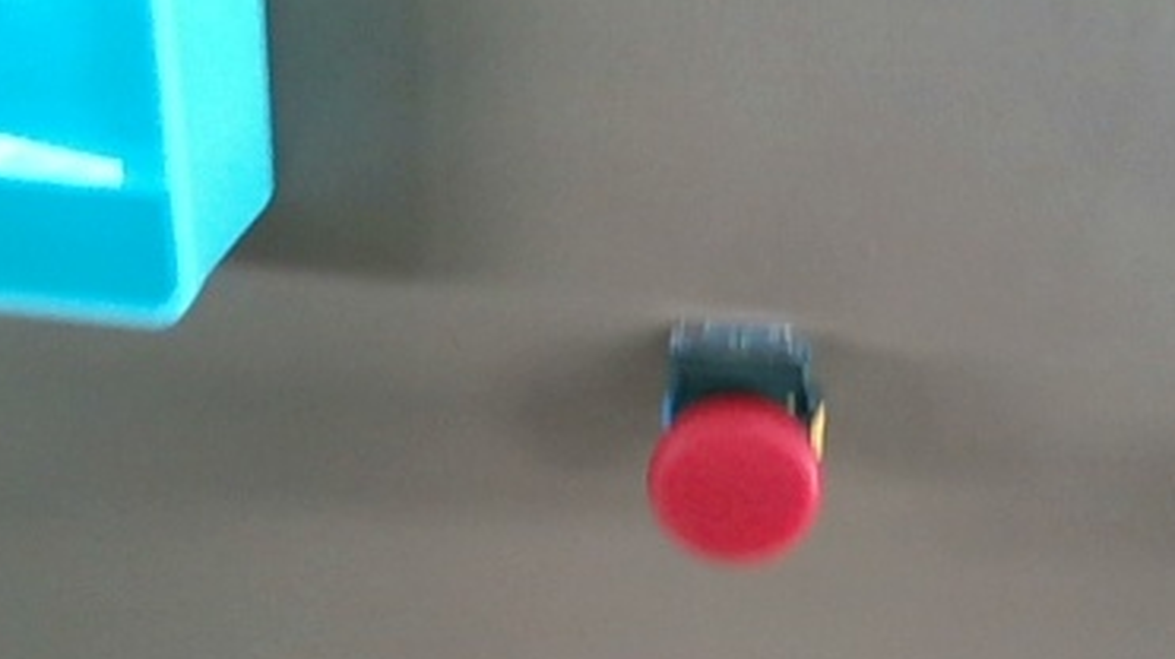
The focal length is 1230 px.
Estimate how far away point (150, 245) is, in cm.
30.2
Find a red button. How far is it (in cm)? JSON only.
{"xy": [736, 476], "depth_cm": 28.0}
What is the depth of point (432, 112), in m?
0.313
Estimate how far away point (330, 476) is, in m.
0.357
